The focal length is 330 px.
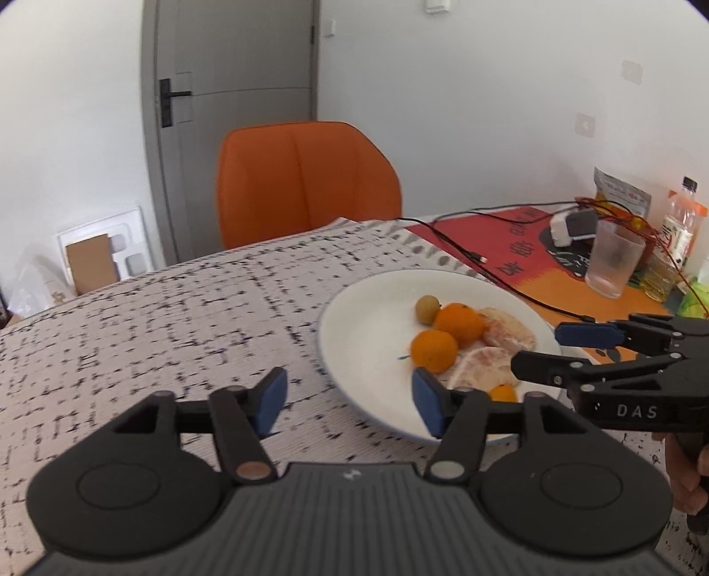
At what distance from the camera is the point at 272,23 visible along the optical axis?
3.800ft

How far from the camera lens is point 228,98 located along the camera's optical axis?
1.266 m

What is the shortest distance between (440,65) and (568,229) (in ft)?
2.328

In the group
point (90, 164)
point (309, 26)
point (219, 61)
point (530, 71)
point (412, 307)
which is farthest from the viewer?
point (309, 26)

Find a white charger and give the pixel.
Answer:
(571, 226)

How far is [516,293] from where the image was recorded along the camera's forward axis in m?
0.385

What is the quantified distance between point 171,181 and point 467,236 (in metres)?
1.372

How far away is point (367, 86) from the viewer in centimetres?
116.5

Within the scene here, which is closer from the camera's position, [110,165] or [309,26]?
[110,165]

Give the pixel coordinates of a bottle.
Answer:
(678, 221)

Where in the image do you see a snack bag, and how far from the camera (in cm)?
(621, 195), 48.3 cm

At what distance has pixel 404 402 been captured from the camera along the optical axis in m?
0.234

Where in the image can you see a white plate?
[354, 328]

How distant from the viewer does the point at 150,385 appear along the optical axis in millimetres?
230

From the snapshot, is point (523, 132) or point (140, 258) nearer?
point (523, 132)

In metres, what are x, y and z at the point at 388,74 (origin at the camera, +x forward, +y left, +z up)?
(1.044, -0.143, 0.840)

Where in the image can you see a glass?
(613, 259)

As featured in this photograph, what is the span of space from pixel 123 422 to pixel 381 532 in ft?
0.230

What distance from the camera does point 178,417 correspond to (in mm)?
79

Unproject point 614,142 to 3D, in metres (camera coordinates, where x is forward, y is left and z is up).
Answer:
(0.510, -0.603, 0.348)

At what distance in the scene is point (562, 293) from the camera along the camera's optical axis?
1.288 ft

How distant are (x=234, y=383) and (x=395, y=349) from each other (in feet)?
0.452
